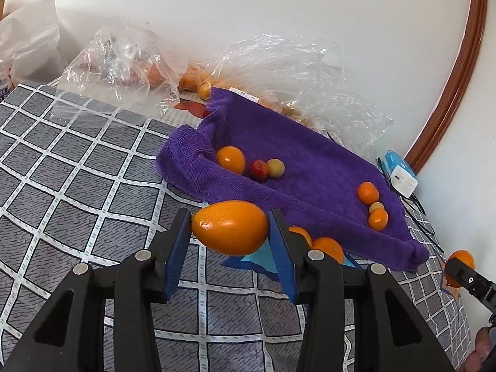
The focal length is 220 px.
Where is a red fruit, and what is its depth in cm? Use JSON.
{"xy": [258, 170], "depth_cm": 23.5}
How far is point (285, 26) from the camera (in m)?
0.39
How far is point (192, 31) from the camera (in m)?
0.39
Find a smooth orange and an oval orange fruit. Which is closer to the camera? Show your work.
Smooth orange: at (233, 228), depth ≈ 10.4 cm
Oval orange fruit: at (231, 158), depth ≈ 21.4 cm
Compare the depths: 10.4 < 21.4
Answer: smooth orange
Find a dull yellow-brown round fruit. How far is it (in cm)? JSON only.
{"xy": [276, 167], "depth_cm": 24.8}
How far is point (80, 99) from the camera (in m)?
0.22
